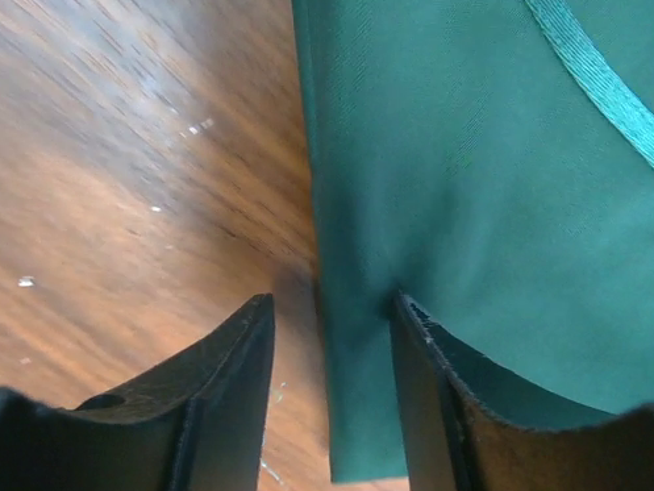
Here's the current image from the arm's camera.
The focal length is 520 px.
the depth at the spot at [204, 174]?
It's roughly 13.9 cm from the lens.

the spot at [173, 234] or the spot at [41, 386] nearer to camera
Should be the spot at [173, 234].

How far is the spot at [173, 234] to the spot at [359, 425]?
approx 9.5 cm

Report the point-to-point distance between the spot at [41, 386] and the spot at [200, 307].
Estimated: 6.3 cm.

Which one is less deep in the scene, the spot at [200, 307] or the spot at [359, 425]?
The spot at [200, 307] is nearer.

Length of the straight line joining the spot at [582, 54] and the spot at [204, 174]?
10.2 cm

Tell me how far into the scene the spot at [582, 54] sits, measured from the camera.
It's about 12.8 cm away.

